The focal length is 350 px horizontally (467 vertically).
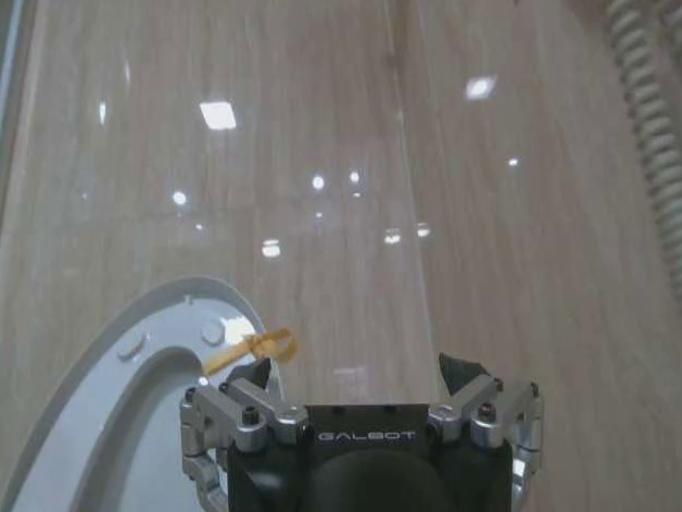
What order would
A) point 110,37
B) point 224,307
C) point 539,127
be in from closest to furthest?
point 539,127, point 224,307, point 110,37

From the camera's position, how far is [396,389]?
2.374 feet

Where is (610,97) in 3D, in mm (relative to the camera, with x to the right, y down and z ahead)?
(209, -92, 264)

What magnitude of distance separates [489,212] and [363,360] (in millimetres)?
378

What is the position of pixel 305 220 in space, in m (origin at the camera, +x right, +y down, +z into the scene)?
(-0.084, -0.065, 0.847)

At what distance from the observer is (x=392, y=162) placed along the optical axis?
0.893 m

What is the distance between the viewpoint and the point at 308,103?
0.937 metres

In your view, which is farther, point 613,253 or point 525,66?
point 525,66

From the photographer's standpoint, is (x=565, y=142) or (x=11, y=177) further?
(x=11, y=177)

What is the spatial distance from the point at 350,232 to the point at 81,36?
0.889 meters

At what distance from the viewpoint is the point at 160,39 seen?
991 millimetres

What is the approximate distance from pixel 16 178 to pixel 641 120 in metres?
1.195

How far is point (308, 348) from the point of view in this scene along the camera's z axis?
747mm

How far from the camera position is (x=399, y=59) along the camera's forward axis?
3.065ft

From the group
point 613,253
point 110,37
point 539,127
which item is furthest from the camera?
point 110,37

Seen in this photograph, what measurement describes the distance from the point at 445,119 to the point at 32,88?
43.44 inches

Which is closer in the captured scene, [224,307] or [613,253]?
[613,253]

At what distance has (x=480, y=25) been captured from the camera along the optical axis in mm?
470

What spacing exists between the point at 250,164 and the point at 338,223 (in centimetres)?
25.4

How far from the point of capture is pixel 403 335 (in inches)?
29.92

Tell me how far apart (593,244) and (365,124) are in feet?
2.293

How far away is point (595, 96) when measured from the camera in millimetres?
279

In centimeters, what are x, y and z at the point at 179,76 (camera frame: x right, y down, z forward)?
(-44.3, -37.0, 95.8)
